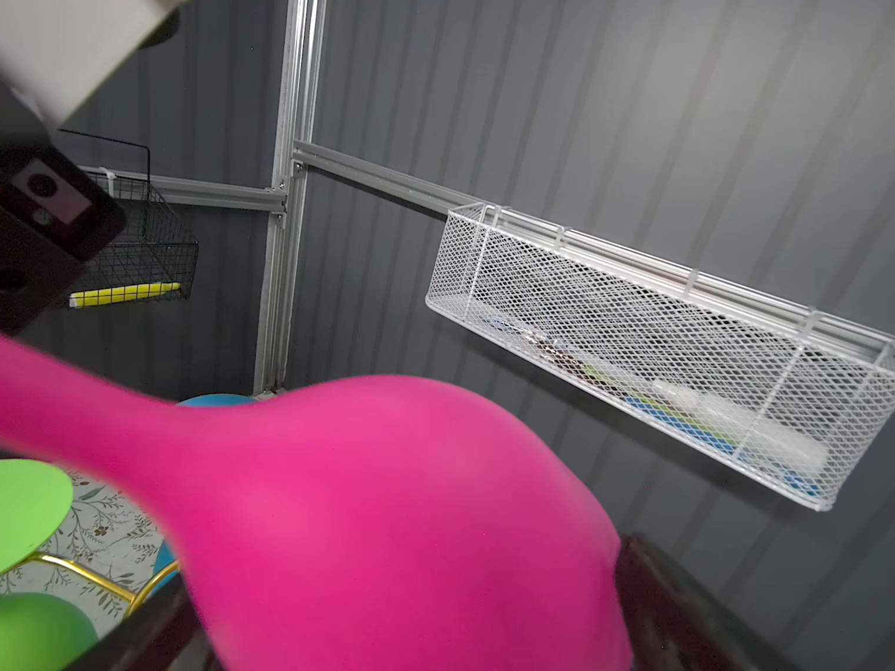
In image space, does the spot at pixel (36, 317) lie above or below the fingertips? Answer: In the photo, the spot at pixel (36, 317) is above the fingertips.
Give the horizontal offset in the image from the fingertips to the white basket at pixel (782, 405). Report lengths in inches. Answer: Roughly 10.3 inches to the right for the white basket at pixel (782, 405).
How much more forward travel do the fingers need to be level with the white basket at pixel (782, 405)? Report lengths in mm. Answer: The white basket at pixel (782, 405): 173 millimeters.
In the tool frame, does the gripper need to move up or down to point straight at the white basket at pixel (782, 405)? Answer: In the end effector's frame, pointing straight at the white basket at pixel (782, 405) requires the gripper to move down.
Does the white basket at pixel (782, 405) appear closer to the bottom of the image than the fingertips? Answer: No.
